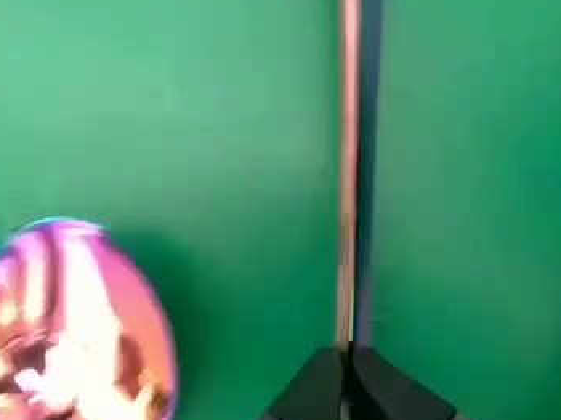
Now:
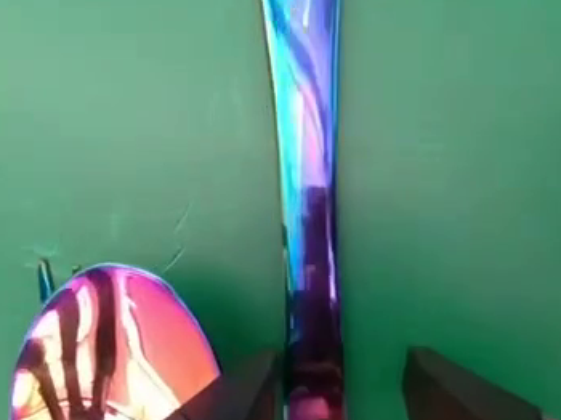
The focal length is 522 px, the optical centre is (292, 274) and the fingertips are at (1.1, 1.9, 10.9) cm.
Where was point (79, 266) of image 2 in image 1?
[19, 228]
